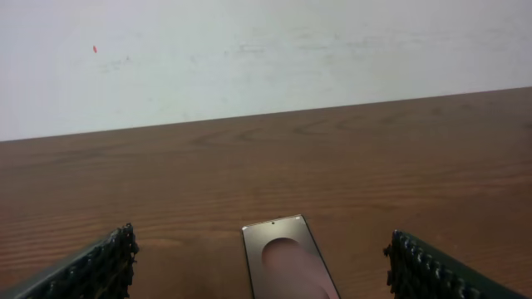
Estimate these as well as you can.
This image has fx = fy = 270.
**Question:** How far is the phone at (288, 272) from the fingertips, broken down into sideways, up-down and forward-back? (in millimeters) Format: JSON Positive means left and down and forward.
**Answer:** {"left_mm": -22, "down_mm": 161, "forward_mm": 120}

